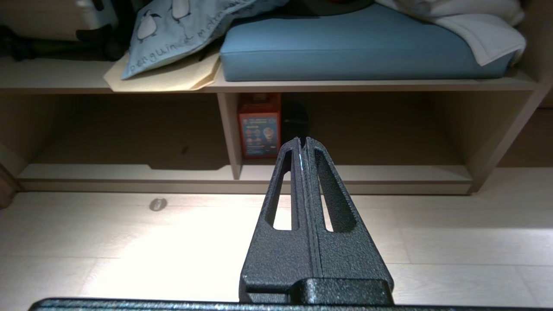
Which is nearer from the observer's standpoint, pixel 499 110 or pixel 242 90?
pixel 242 90

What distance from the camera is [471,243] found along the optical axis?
85.1cm

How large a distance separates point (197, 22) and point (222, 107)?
240 millimetres

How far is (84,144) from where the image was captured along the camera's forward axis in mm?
1122

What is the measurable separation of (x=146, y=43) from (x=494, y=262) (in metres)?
1.162

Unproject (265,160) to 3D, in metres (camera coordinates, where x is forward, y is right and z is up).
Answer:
(1.027, -0.043, -0.008)

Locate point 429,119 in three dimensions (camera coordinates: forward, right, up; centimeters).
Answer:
(117.7, 63.7, 16.3)

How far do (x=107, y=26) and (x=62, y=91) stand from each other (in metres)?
0.230

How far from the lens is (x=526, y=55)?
0.724m

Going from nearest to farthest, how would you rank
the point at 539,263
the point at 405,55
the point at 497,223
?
the point at 405,55, the point at 539,263, the point at 497,223

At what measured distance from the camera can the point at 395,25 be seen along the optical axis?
2.437ft

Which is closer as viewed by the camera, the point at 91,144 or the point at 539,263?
the point at 539,263

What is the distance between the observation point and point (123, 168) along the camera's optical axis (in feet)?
3.366

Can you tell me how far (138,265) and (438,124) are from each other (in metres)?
1.207

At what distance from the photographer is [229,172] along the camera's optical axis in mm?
991

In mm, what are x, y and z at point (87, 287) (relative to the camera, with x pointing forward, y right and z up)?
(792, -540, -370)

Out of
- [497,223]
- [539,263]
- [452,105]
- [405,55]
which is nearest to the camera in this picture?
[405,55]

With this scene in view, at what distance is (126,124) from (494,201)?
1.444m

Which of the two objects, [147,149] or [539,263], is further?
[147,149]

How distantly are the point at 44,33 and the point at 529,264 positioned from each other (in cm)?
153.9

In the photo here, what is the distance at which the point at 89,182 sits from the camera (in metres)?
0.998

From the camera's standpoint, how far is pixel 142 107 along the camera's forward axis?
50.89 inches

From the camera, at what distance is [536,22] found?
0.699 meters
